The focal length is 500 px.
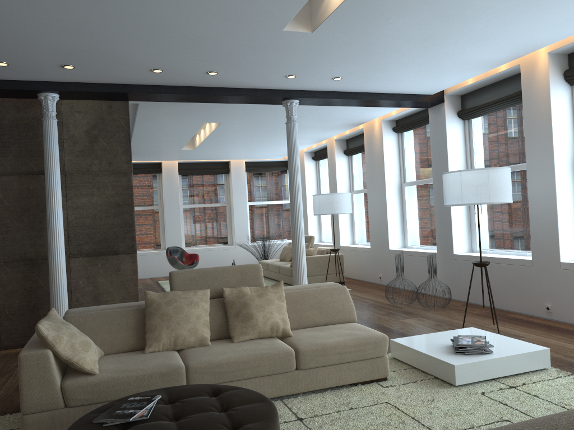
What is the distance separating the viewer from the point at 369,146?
9400mm

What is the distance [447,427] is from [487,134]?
5.03 meters

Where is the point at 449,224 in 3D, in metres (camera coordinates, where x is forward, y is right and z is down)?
(7.28, 2.38, 0.14)

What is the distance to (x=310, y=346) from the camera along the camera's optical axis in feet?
12.0

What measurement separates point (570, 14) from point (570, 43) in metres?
0.94

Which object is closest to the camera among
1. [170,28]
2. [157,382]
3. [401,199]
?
[157,382]

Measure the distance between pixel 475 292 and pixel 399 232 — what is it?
7.73ft

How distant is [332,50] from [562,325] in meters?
3.84

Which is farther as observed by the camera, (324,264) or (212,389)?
(324,264)

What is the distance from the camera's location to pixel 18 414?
358 cm

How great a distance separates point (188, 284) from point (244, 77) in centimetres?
280

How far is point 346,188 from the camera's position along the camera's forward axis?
10.9m

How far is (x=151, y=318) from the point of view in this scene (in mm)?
3744

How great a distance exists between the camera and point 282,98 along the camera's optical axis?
646 centimetres

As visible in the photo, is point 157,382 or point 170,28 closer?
point 157,382

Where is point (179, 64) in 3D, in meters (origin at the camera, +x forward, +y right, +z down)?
(5.18, -1.12, -1.57)

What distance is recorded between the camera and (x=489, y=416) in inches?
122

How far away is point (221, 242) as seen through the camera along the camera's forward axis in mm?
13737

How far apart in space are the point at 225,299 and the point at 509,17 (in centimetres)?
349

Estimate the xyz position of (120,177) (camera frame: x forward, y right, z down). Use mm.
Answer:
(6151, -2063, -461)

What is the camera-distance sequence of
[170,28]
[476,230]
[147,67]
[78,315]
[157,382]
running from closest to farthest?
[157,382], [78,315], [170,28], [147,67], [476,230]

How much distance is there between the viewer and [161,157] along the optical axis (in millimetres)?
12041
